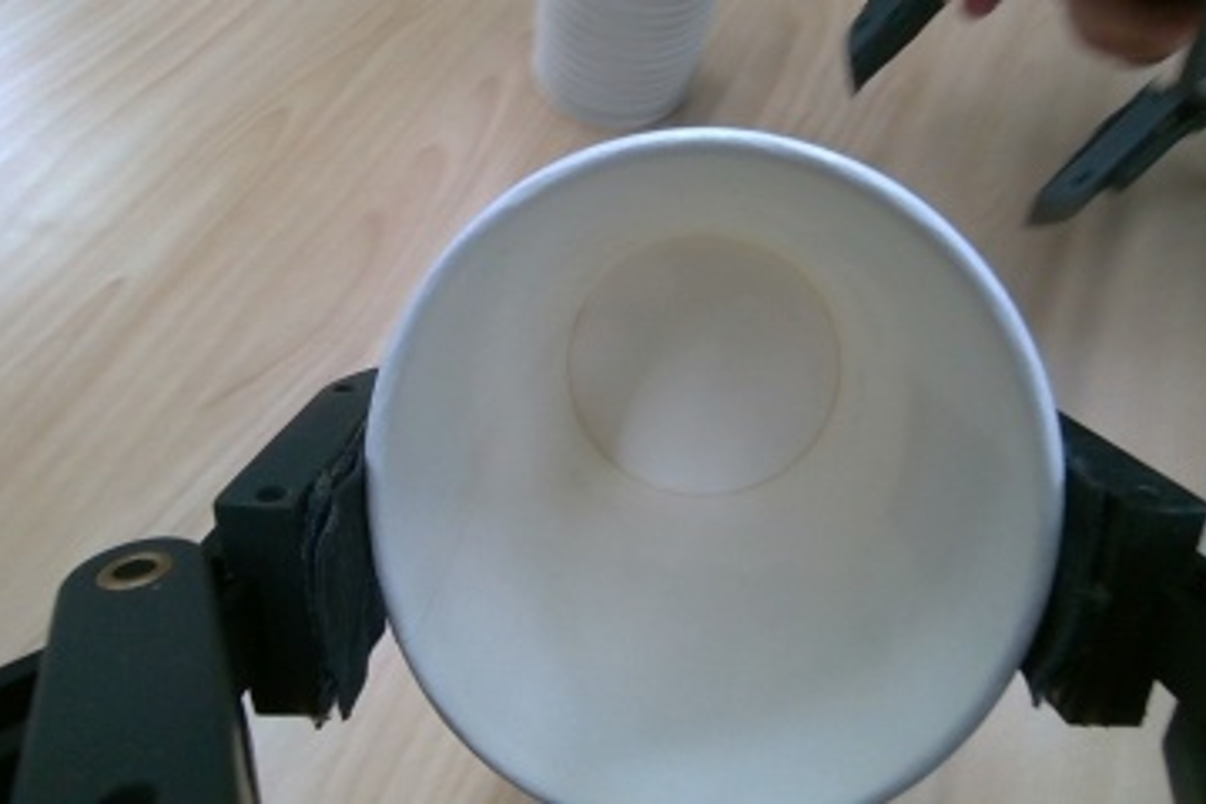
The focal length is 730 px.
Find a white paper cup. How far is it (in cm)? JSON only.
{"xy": [715, 457], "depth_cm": 13.5}
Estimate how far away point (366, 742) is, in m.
0.213
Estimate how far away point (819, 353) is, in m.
0.122
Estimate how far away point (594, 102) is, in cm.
31.5
